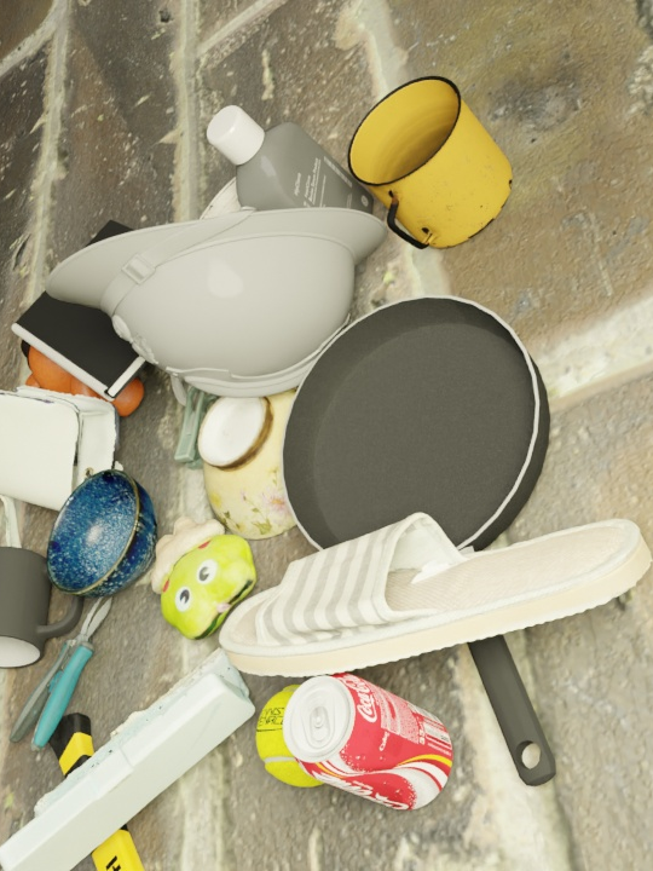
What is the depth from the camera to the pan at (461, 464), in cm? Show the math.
Edge pixels: (514, 333), (523, 782)
Actual size across the view ~ 30.1 cm
Apparent size = sqrt((523 - 514)**2 + (782 - 333)**2) = 449 px
Focal length ~ 1110 px
Depth = focal length * actual size / apparent size = 1110 * 30.1 / 449 = 74.4 cm
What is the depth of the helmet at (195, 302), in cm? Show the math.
Edge pixels: (44, 289), (354, 281)
Actual size across the view ~ 23.9 cm
Apparent size = sqrt((354 - 44)**2 + (289 - 281)**2) = 310 px
Depth = focal length * actual size / apparent size = 1110 * 23.9 / 310 = 85.6 cm
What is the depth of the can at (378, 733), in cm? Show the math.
Edge pixels: (287, 703), (446, 783)
Actual size across the view ~ 10.9 cm
Apparent size = sqrt((446 - 287)**2 + (783 - 703)**2) = 178 px
Depth = focal length * actual size / apparent size = 1110 * 10.9 / 178 = 68.0 cm
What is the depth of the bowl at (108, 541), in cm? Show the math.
Edge pixels: (103, 470), (102, 597)
Actual size across the view ~ 11.0 cm
Apparent size = sqrt((103 - 102)**2 + (597 - 470)**2) = 127 px
Depth = focal length * actual size / apparent size = 1110 * 11.0 / 127 = 96.1 cm
